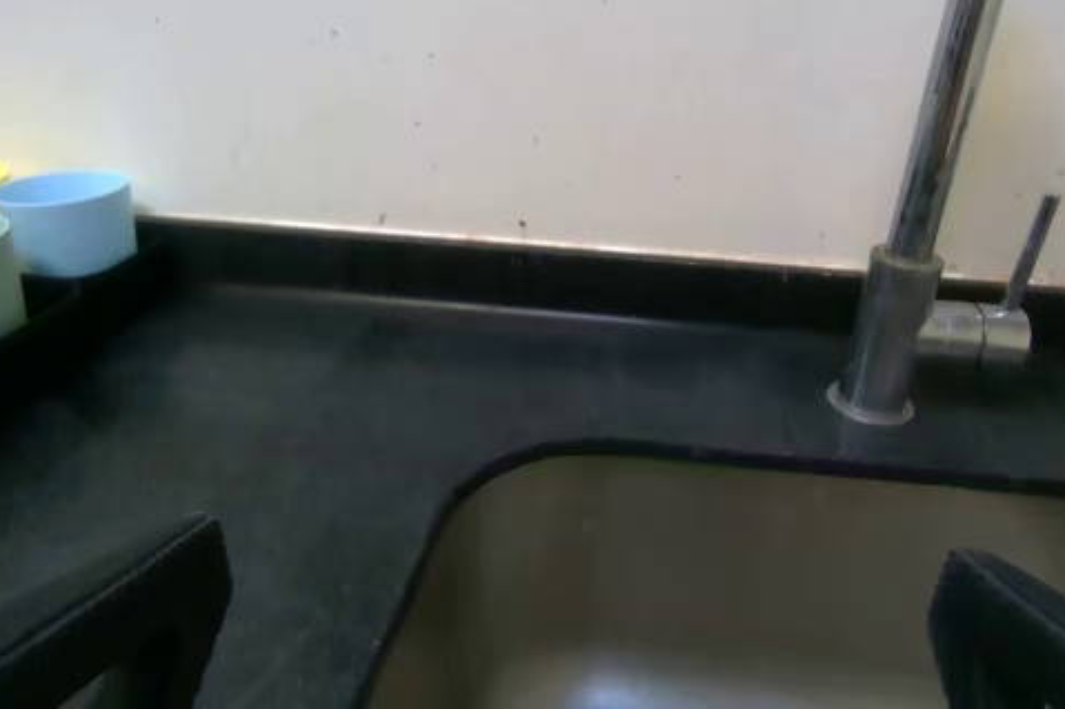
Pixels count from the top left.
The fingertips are 16.5 cm off the counter.
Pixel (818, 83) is 15.8 cm above the counter.
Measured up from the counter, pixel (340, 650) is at 0.0 cm.
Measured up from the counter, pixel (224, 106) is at 12.3 cm.
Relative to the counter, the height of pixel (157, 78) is 13.9 cm.
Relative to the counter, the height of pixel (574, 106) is 13.6 cm.
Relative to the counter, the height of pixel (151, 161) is 8.1 cm.
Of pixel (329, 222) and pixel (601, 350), pixel (329, 222) is higher.
